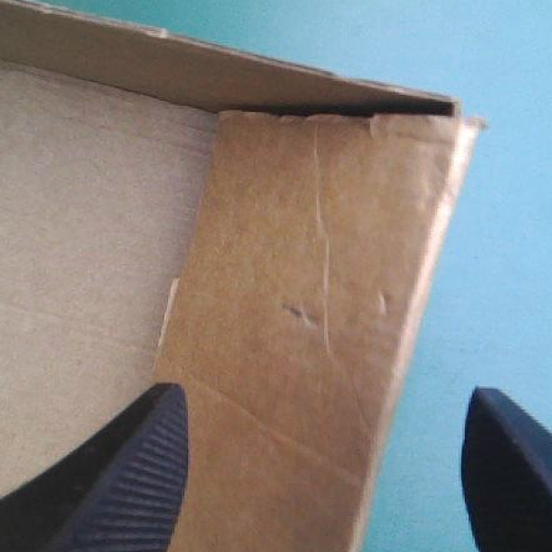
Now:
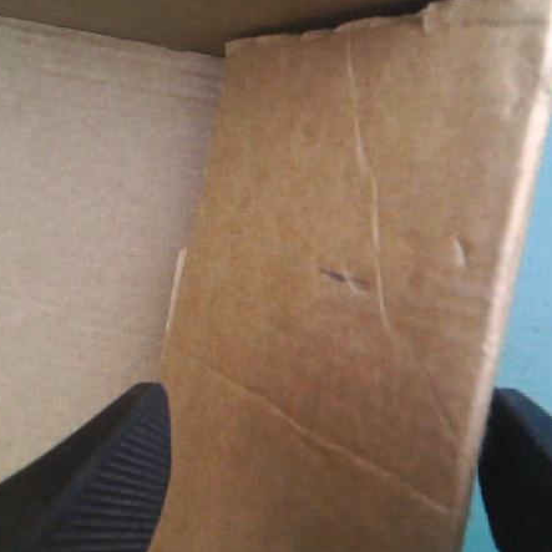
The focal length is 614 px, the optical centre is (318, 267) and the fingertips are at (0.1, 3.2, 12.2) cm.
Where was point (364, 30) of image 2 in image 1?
[328, 123]
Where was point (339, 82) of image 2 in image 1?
[307, 161]
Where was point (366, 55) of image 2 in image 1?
[328, 144]
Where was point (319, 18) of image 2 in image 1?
[294, 106]
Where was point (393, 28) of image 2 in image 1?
[348, 126]
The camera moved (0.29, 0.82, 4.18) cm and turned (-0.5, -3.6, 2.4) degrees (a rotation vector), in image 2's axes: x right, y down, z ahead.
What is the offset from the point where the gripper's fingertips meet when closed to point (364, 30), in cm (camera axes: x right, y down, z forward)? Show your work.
Same point in image 1: (328, 123)
Lens distortion: small
Corrected for the turn = (328, 123) rotated by (0.5, 3.6, -2.4) degrees = (361, 116)
Disparity in y = 116 - 30 = 86 px
Pixels from centre = 116 - 267 = -151 px
Depth = (focal length * move down - pixels from centre * move ahead) / disparity = (614 * 0.82 - (-151) * 4.18) / 86 = (503.48 - (-631.18)) / 86 = 1134.66 / 86 = 13.2 cm
Right of the camera = (x - centre x) * depth / focal length = (364 - 318) * 13.2 / 614 = 1.0 cm
Down from the camera = (y - centre y) * depth / focal length = (30 - 267) * 13.2 / 614 = -5.1 cm
Offset = (right, down, depth) - fingertips = (1.0, -5.1, 13.2) - (0.1, 3.2, 12.2) = (0.9, -8.3, 1.0) cm
Between the fingers? no
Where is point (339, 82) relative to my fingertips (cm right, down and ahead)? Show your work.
Same point in image 1: (307, 161)
Lens distortion: small
Corrected for the turn = (307, 161) rotated by (0.5, 3.6, -2.4) degrees = (341, 155)
Disparity in y = 155 - 82 = 73 px
Pixels from centre = 155 - 267 = -112 px
Depth = (focal length * move down - pixels from centre * move ahead) / disparity = (614 * 0.82 - (-112) * 4.18) / 73 = (503.48 - (-468.16)) / 73 = 971.64 / 73 = 13.3 cm
Right of the camera = (x - centre x) * depth / focal length = (339 - 318) * 13.3 / 614 = 0.5 cm
Down from the camera = (y - centre y) * depth / focal length = (82 - 267) * 13.3 / 614 = -4.0 cm
Offset = (right, down, depth) - fingertips = (0.5, -4.0, 13.3) - (0.1, 3.2, 12.2) = (0.4, -7.2, 1.1) cm
Between the fingers? no
